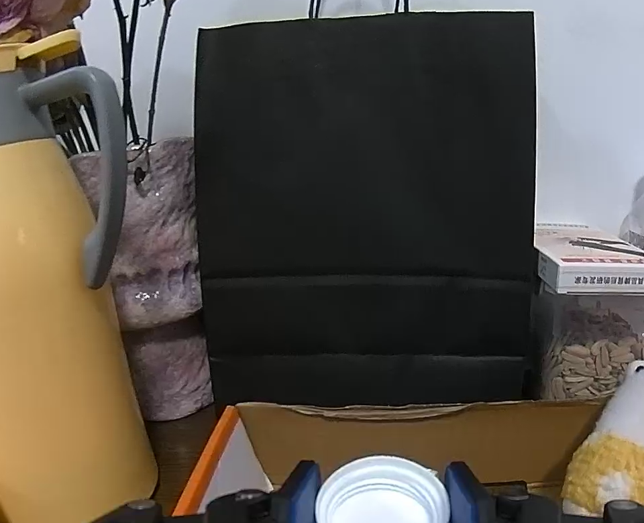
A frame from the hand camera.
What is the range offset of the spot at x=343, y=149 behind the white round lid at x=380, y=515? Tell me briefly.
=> The spot at x=343, y=149 sits 25.0 centimetres further back.
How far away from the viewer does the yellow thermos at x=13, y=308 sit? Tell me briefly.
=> Approximately 23.6 centimetres.
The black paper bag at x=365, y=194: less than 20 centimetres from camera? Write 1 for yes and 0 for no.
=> 0
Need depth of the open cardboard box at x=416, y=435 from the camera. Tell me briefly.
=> I'd estimate 29.2 centimetres.
